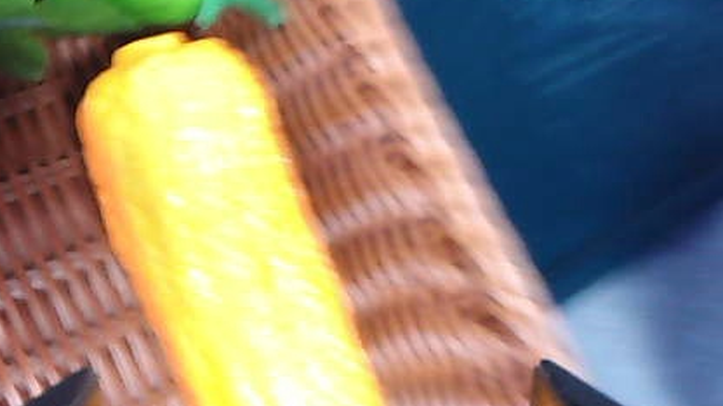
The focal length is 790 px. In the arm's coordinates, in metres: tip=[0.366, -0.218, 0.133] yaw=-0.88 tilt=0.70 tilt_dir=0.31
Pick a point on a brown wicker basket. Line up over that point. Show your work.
Brown wicker basket: at (428, 250)
Where the gripper would land: (247, 398)
Error right in the image ≈ 0.045 m
Error up in the image ≈ 0.036 m
Image right, in the arm's axes = (cos(yaw), sin(yaw)) = (cos(-0.88), sin(-0.88)) = (0.637, -0.771)
Image up, in the arm's axes = (-sin(yaw), cos(yaw)) = (0.771, 0.637)
Move = error right * image right + error up * image up = 0.045 * (0.637, -0.771) + 0.036 * (0.771, 0.637) = (0.056, -0.012) m
Target = tip + move = (0.366, -0.218) + (0.056, -0.012) = (0.422, -0.230) m
Distance to move = sqrt(0.056^2 + (-0.012)^2) = 0.057 m
Lined up to begin with (within 0.02 m)? 0.057 >= 0.02, so no
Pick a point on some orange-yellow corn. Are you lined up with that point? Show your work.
Orange-yellow corn: at (245, 320)
Where the gripper would land: (247, 398)
Error right in the image ≈ 0.000 m
Error up in the image ≈ 0.017 m
Image right, in the arm's axes = (cos(yaw), sin(yaw)) = (cos(-0.88), sin(-0.88)) = (0.637, -0.771)
Image up, in the arm's axes = (-sin(yaw), cos(yaw)) = (0.771, 0.637)
Move = error right * image right + error up * image up = 0.000 * (0.637, -0.771) + 0.017 * (0.771, 0.637) = (0.013, 0.011) m
Target = tip + move = (0.366, -0.218) + (0.013, 0.011) = (0.379, -0.207) m
Distance to move = sqrt(0.013^2 + 0.011^2) = 0.017 m
Lined up (within 0.02 m)? 0.017 < 0.02, so yes
